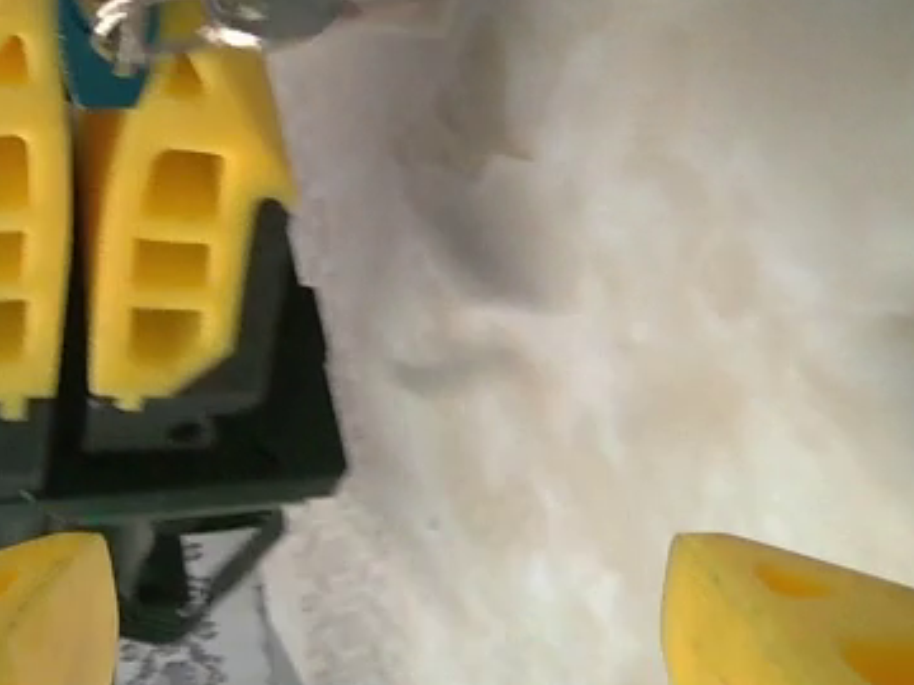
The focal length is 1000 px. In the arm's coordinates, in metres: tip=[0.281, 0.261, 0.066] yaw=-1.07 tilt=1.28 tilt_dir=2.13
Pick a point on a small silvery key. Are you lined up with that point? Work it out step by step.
Small silvery key: pixel (278, 13)
Spot straight below the gripper: (869, 463)
Gap right in the picture ~ -0.057 m
Gap up in the picture ~ 0.037 m
Picture right, in the arm's axes = (cos(yaw), sin(yaw)) = (cos(-1.07), sin(-1.07)) = (0.480, -0.877)
Picture up, in the arm's axes = (-sin(yaw), cos(yaw)) = (0.877, 0.480)
Move = gap right * picture right + gap up * picture up = -0.057 * (0.480, -0.877) + 0.037 * (0.877, 0.480) = (0.005, 0.068) m
New position = tip + move = (0.281, 0.261) + (0.005, 0.068) = (0.286, 0.329) m
Distance to move = sqrt(0.005**2 + 0.068**2) = 0.068 m
Lined up (within 0.02 m)? 0.068 >= 0.02, so no
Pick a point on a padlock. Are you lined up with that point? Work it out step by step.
Padlock: pixel (102, 8)
Spot straight below the gripper: (869, 463)
Gap right in the picture ~ -0.053 m
Gap up in the picture ~ 0.041 m
Picture right, in the arm's axes = (cos(yaw), sin(yaw)) = (cos(-1.07), sin(-1.07)) = (0.480, -0.877)
Picture up, in the arm's axes = (-sin(yaw), cos(yaw)) = (0.877, 0.480)
Move = gap right * picture right + gap up * picture up = -0.053 * (0.480, -0.877) + 0.041 * (0.877, 0.480) = (0.011, 0.066) m
New position = tip + move = (0.281, 0.261) + (0.011, 0.066) = (0.292, 0.327) m
Distance to move = sqrt(0.011**2 + 0.066**2) = 0.067 m
Lined up (within 0.02 m)? 0.067 >= 0.02, so no
